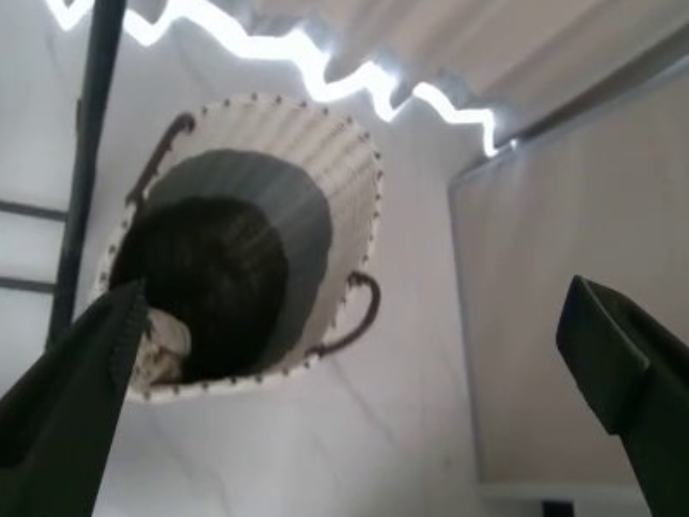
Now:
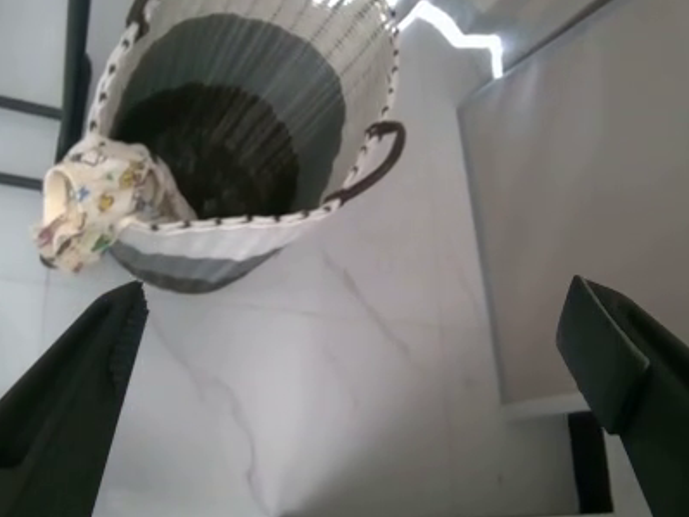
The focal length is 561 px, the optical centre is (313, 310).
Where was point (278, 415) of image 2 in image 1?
[264, 501]
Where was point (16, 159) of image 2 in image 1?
[23, 264]
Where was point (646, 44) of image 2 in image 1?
[625, 154]
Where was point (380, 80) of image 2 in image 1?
[363, 221]
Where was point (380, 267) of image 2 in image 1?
[367, 351]
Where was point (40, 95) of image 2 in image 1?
[42, 198]
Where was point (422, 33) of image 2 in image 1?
[417, 109]
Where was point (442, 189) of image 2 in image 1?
[430, 269]
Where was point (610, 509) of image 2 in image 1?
out of view
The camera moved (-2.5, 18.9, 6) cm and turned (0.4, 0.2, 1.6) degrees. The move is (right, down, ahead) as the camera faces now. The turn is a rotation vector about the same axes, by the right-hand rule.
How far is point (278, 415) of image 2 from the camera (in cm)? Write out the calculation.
In image 1: (264, 501)
Lens distortion: small
Corrected for the turn = (264, 501) rotated by (-0.4, -0.2, -1.6) degrees = (267, 507)
Shift in y = 507 - 415 = 92 px
Pixels from centre = 507 - 310 = 197 px
Depth = (focal length * move down - pixels from centre * move ahead) / shift = (561 * 18.9 - 197 * 6) / 92 = (10602.9 - 1182) / 92 = 9420.9 / 92 = 102.4 cm
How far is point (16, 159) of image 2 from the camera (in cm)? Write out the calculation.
In image 1: (23, 264)
Lens distortion: small
Corrected for the turn = (23, 264) rotated by (-0.4, -0.2, -1.6) degrees = (20, 276)
Shift in y = 276 - 159 = 117 px
Pixels from centre = 276 - 310 = -34 px
Depth = (focal length * move down - pixels from centre * move ahead) / shift = (561 * 18.9 - (-34) * 6) / 117 = (10602.9 - (-204)) / 117 = 10806.9 / 117 = 92.4 cm
